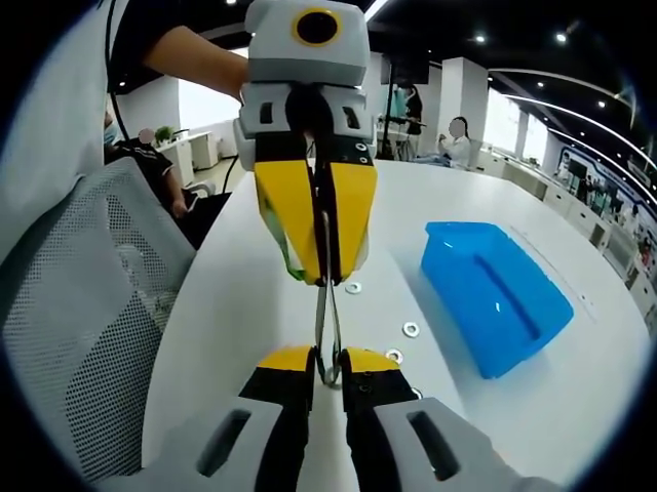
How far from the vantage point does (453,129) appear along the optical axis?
1.91m

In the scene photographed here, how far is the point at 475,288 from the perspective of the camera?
0.14 m

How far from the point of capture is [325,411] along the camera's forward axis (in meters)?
0.11

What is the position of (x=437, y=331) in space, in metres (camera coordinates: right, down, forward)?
(0.094, 0.071, 0.165)

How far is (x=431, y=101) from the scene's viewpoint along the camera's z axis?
3.30 m

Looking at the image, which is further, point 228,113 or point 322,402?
point 228,113

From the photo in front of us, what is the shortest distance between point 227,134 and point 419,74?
379.9 centimetres

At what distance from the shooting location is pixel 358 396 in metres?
0.07

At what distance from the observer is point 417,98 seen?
1772mm

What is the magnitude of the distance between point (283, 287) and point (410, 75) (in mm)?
1940

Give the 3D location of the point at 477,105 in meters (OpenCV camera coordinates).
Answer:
(2.824, -2.801, 2.722)

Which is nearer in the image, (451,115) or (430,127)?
(451,115)

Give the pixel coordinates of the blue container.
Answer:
[493,292]

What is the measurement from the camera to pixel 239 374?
0.13 metres

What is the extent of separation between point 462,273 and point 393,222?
16.9 centimetres

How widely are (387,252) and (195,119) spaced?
16.220 ft

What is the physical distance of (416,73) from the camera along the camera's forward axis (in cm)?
120.2

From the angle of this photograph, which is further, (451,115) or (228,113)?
(228,113)
